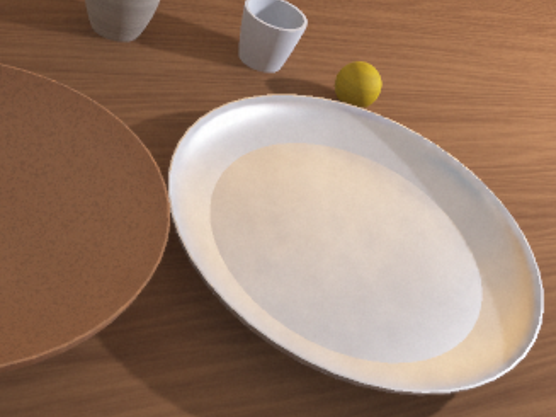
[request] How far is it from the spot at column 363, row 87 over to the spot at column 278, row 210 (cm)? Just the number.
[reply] 16.4
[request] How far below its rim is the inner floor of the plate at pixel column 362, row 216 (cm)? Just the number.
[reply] 2.2
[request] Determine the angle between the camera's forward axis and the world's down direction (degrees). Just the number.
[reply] 50
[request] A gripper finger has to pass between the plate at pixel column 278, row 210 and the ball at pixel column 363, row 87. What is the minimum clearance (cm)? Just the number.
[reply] 2.8
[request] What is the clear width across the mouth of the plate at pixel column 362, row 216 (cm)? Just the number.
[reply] 25.7
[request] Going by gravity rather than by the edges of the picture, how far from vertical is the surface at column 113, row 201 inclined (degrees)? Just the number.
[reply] 51
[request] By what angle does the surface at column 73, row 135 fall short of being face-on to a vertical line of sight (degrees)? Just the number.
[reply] 46
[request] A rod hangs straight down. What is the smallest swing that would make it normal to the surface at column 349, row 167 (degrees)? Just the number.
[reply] 0
